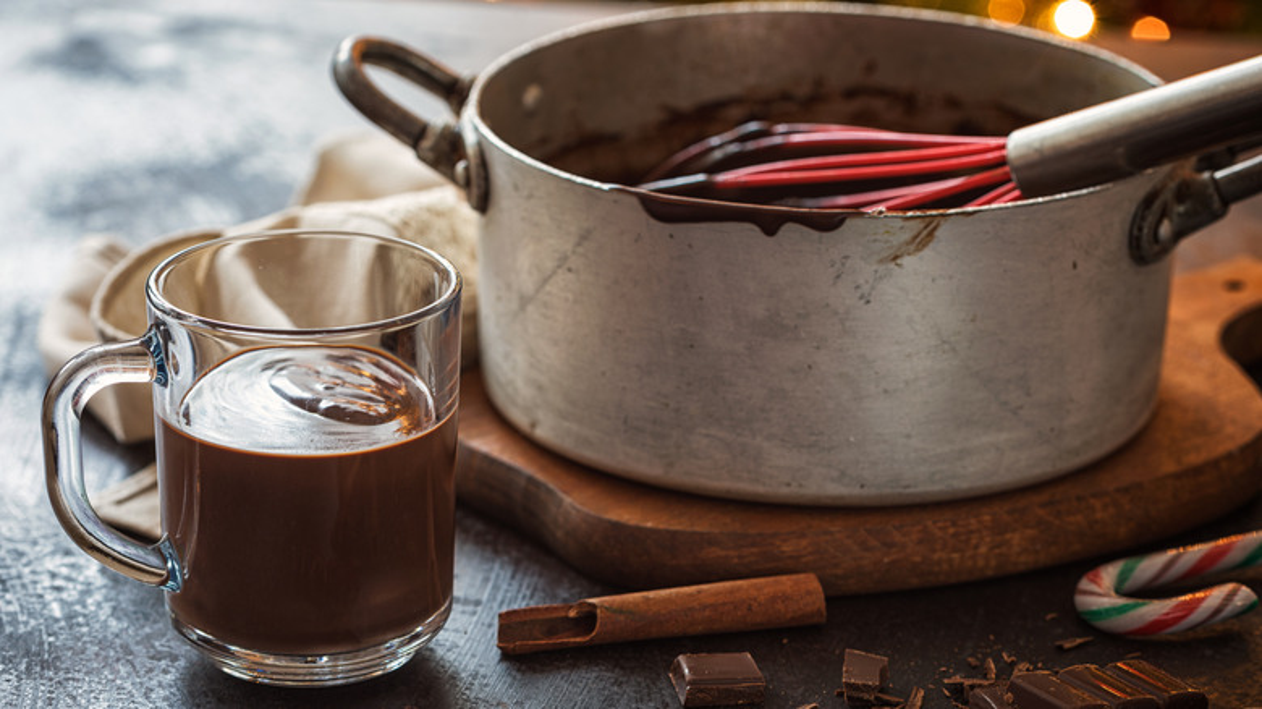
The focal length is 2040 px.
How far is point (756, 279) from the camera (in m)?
0.543
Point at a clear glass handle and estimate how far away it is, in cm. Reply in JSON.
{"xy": [71, 457], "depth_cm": 50.7}
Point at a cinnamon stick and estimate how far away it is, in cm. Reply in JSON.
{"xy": [665, 612], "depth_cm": 54.5}
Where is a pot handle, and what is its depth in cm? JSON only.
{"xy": [406, 122], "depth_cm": 61.6}
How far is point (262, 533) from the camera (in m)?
0.494
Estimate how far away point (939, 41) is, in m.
0.731
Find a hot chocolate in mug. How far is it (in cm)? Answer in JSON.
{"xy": [287, 449], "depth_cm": 48.8}
